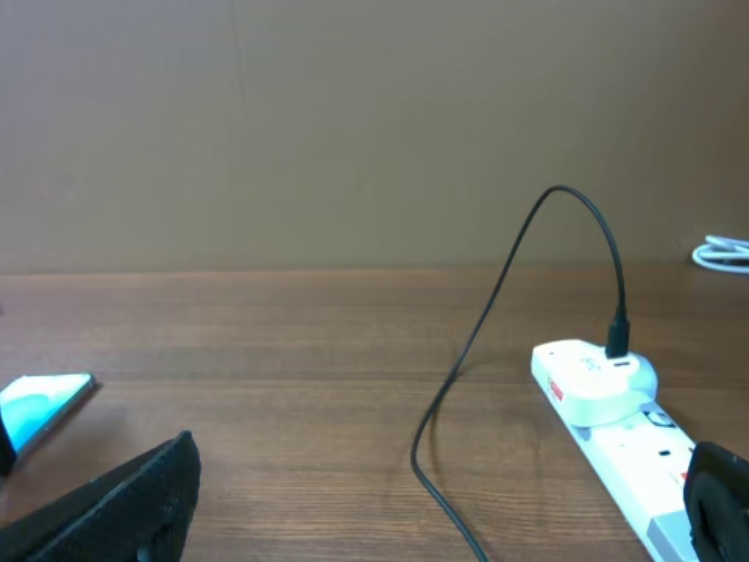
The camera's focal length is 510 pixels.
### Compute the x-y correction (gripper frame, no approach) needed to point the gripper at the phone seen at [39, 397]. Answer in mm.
Shift 323 millimeters left and 180 millimeters down.

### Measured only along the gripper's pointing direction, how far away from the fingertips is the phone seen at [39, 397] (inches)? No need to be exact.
Close to 10 inches.

